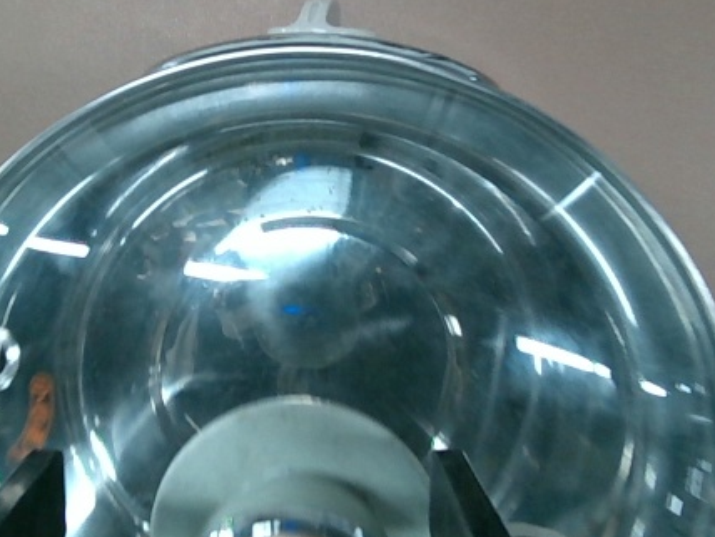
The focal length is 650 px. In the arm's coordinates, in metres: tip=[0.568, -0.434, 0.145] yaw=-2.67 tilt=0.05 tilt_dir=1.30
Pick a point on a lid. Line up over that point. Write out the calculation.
Lid: pixel (329, 218)
Spot straight below the gripper: (248, 466)
Error right in the picture ≈ 0.022 m
Error up in the picture ≈ 0.057 m
Picture right, in the arm's axes = (cos(yaw), sin(yaw)) = (cos(-2.67), sin(-2.67)) = (-0.891, -0.454)
Picture up, in the arm's axes = (-sin(yaw), cos(yaw)) = (0.454, -0.891)
Move = error right × picture right + error up × picture up = 0.022 × (-0.891, -0.454) + 0.057 × (0.454, -0.891) = (0.006, -0.061) m
Goal = tip + move = (0.568, -0.434) + (0.006, -0.061) = (0.574, -0.495) m
Length of the move = √(0.006² + (-0.061)²) = 0.061 m
Lined up to begin with (within 0.02 m)? 0.061 ≥ 0.02, so no
